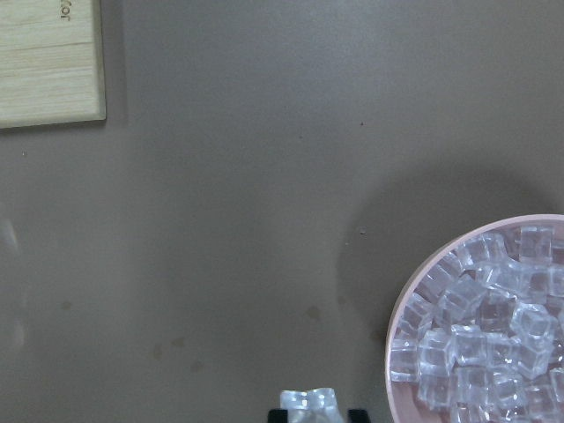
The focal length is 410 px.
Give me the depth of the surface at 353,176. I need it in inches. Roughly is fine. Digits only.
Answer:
14
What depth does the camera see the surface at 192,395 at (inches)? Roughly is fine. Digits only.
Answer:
14
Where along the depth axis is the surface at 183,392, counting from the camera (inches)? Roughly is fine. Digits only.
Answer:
14
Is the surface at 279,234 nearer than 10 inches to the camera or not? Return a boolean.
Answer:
false
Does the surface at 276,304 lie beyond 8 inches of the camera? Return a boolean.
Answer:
true
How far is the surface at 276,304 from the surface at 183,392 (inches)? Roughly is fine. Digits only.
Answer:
5
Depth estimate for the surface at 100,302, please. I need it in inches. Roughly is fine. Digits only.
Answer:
15
